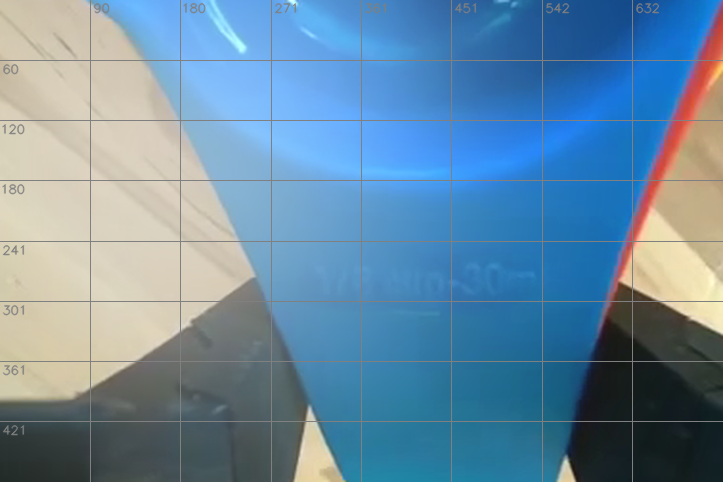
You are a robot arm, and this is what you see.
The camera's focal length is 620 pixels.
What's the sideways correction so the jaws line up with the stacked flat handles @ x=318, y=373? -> That's 1.7 cm left.
